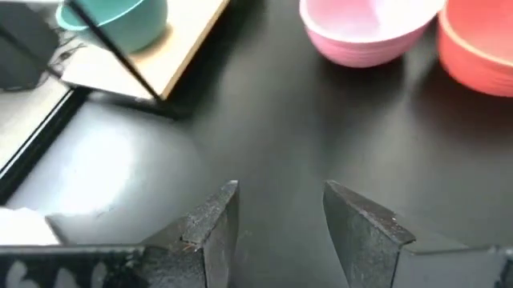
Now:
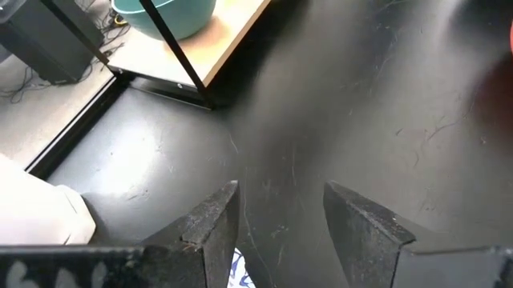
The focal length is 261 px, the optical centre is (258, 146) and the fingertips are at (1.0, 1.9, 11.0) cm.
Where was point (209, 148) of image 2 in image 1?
[175, 159]
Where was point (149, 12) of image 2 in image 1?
[93, 29]
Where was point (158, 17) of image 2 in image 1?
[103, 35]
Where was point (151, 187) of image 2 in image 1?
[119, 203]
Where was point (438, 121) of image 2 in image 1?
[393, 124]
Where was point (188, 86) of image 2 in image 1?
[147, 100]
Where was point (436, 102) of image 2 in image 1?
[386, 106]
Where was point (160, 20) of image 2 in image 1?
[107, 38]
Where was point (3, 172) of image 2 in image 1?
out of view
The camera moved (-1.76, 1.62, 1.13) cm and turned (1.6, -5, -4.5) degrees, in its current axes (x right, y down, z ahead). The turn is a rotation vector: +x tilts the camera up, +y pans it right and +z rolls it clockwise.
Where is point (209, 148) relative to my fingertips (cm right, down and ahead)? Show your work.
Match in image 1: (175, 159)
Lens distortion: small
Corrected for the turn = (175, 159) rotated by (-1.6, 5, 4.5) degrees = (198, 160)
Disparity in y = 160 − 148 = 12 px
Pixels from centre = 160 − 146 = 14 px
Depth = (focal length × move down − pixels from centre × move ahead) ÷ disparity = (261 × 1.62 − 14 × 1.13) ÷ 12 = (422.82 − 15.82) ÷ 12 = 407 ÷ 12 = 33.9 cm
Right of the camera = (x − centre x) × depth ÷ focal length = (209 − 258) × 33.9 ÷ 261 = -6.4 cm
Down from the camera = (y − centre y) × depth ÷ focal length = (148 − 146) × 33.9 ÷ 261 = 0.3 cm
From the fingertips = (right, down, depth) − fingertips = (-6.4, 0.3, 33.9) − (1.0, 1.9, 11.0) = (-7.4, -1.6, 22.9) cm
Between the fingers? no
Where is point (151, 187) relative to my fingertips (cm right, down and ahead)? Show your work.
Match in image 1: (119, 203)
Lens distortion: small
Corrected for the turn = (119, 203) rotated by (-1.6, 5, 4.5) degrees = (142, 198)
Disparity in y = 198 − 187 = 11 px
Pixels from centre = 198 − 146 = 52 px
Depth = (focal length × move down − pixels from centre × move ahead) ÷ disparity = (261 × 1.62 − 52 × 1.13) ÷ 11 = (422.82 − 58.76) ÷ 11 = 364.06 ÷ 11 = 33.1 cm
Right of the camera ≈ -13.7 cm
Down from the camera ≈ 5.3 cm
From the fingertips = (right, down, depth) − fingertips = (-13.7, 5.3, 33.1) − (1.0, 1.9, 11.0) = (-14.7, 3.4, 22.1) cm
Between the fingers? no
